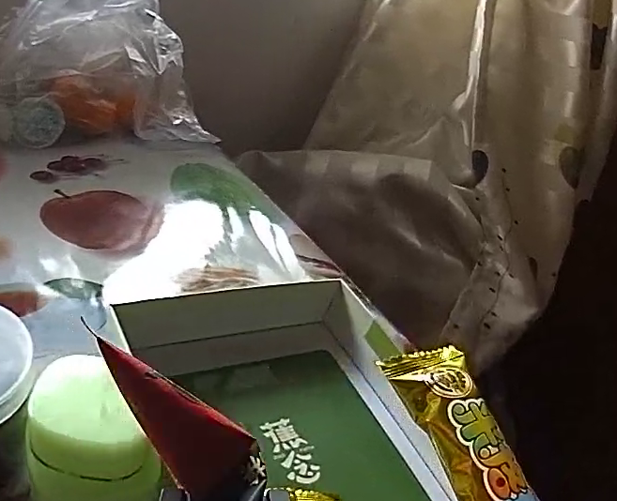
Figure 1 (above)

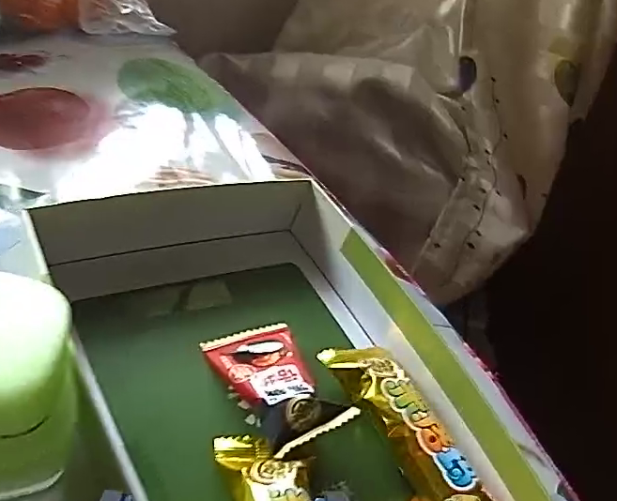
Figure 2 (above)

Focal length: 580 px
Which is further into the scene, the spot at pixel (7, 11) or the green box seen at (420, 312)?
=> The spot at pixel (7, 11).
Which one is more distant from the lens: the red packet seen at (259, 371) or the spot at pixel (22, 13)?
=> The spot at pixel (22, 13).
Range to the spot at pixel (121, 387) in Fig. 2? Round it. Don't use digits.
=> Twenty-one centimetres.
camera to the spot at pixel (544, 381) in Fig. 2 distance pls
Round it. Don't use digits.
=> Ninety-one centimetres.
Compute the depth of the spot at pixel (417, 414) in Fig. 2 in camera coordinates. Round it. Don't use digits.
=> Twenty-two centimetres.
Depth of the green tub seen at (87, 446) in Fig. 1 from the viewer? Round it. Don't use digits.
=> Eighteen centimetres.
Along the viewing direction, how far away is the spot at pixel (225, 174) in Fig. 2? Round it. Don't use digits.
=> Thirty-four centimetres.
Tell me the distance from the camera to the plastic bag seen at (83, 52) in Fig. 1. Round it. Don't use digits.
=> Forty-four centimetres.
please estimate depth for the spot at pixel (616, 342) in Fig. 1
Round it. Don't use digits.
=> Eighty-five centimetres.
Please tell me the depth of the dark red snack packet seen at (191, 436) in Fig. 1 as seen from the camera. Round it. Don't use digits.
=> Ten centimetres.
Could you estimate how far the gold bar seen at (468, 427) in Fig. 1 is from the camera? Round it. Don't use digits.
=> Eighteen centimetres.
